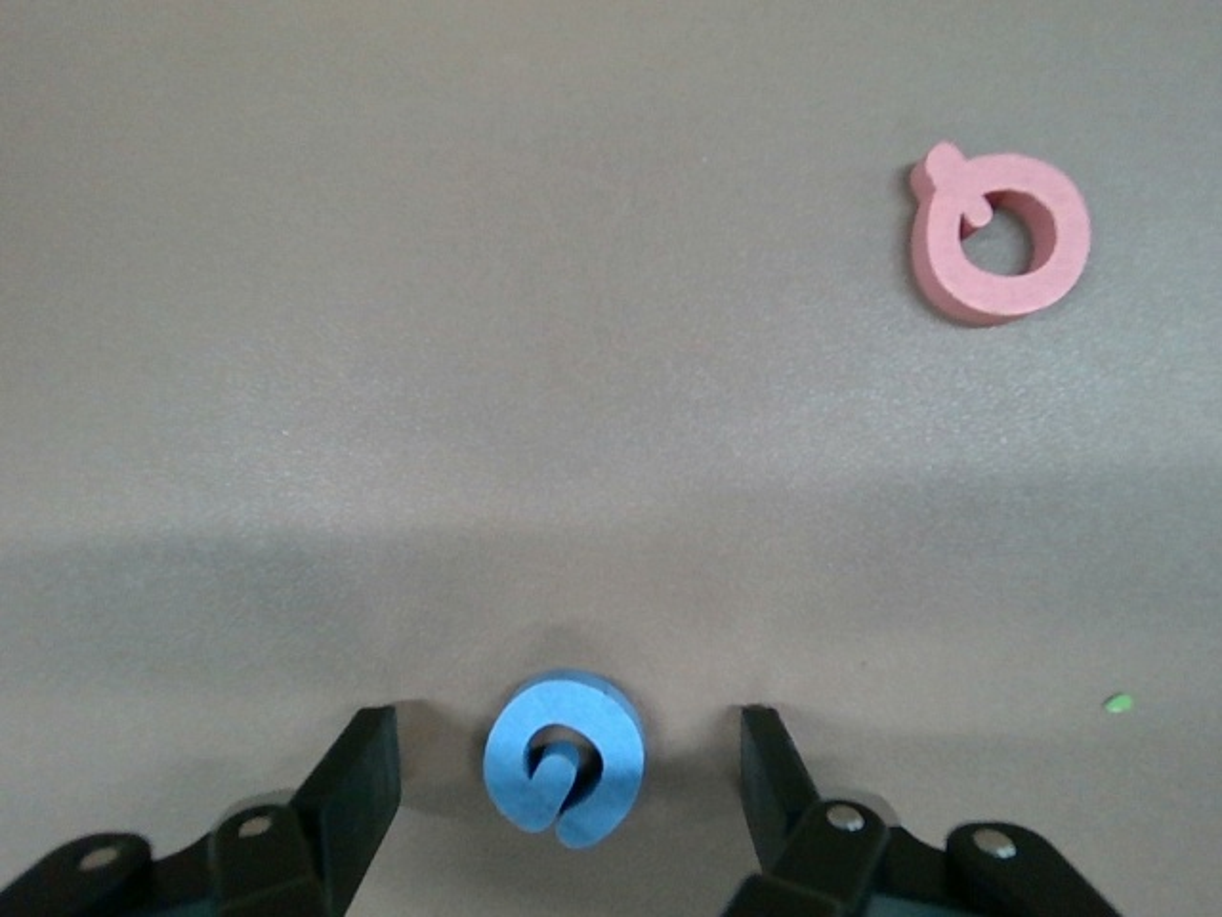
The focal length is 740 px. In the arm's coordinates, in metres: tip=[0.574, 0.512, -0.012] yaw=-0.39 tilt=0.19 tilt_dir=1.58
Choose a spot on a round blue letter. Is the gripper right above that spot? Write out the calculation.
Round blue letter: at (566, 755)
Going straight down, the gripper lands at: (567, 730)
Error right in the picture ≈ 0.002 m
Error up in the picture ≈ 0.000 m
Picture right, in the arm's axes = (cos(yaw), sin(yaw)) = (cos(-0.39), sin(-0.39)) = (0.925, -0.380)
Picture up, in the arm's axes = (-sin(yaw), cos(yaw)) = (0.380, 0.925)
Move = error right × picture right + error up × picture up = 0.002 × (0.925, -0.380) + 0.000 × (0.380, 0.925) = (0.002, -0.001) m
Target = tip + move = (0.574, 0.512) + (0.002, -0.001) = (0.576, 0.511) m
Length of the move = √(0.002² + (-0.001)²) = 0.002 m
Lined up (within 0.02 m)? 0.002 < 0.02, so yes
